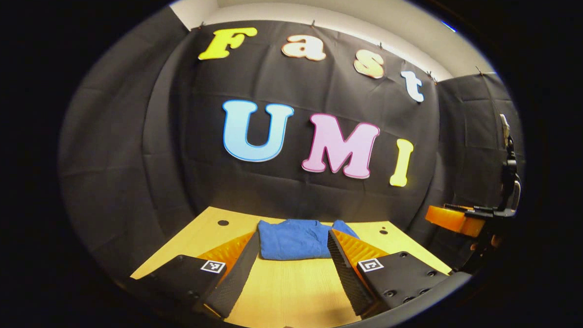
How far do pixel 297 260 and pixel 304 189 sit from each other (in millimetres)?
383

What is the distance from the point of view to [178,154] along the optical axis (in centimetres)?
68.9

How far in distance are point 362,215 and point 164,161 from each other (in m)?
1.175

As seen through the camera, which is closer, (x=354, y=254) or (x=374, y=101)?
(x=354, y=254)

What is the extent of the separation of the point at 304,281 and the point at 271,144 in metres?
0.622

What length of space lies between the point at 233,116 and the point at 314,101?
0.383 meters

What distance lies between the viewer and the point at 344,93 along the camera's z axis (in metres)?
0.674

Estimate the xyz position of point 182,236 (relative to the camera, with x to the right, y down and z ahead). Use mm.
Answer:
(-444, 332, 462)

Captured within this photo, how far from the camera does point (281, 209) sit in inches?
30.04

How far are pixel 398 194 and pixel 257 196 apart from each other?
0.819 metres

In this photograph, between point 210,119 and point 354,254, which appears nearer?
point 354,254

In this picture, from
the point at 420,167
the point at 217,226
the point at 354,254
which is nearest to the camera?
the point at 354,254

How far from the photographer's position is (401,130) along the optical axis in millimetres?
714

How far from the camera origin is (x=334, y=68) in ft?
2.143

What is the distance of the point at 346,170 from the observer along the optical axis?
2.380ft

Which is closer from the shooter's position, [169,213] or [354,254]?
[354,254]

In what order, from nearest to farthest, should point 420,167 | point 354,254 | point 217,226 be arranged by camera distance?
point 354,254 < point 217,226 < point 420,167

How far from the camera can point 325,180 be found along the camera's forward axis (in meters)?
0.740

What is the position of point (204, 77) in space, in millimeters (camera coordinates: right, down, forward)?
(-457, -517, 613)

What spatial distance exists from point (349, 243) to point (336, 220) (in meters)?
0.731

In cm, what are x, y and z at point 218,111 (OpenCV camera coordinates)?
(-34.8, -28.9, 65.6)

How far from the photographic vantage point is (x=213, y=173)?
0.716 m

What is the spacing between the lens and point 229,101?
2.129 ft
